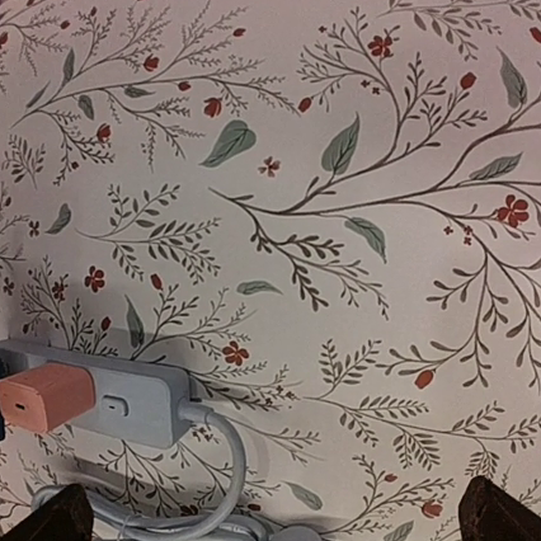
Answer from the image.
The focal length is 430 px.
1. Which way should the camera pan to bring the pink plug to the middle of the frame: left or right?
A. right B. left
B
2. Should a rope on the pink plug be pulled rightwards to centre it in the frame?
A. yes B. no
A
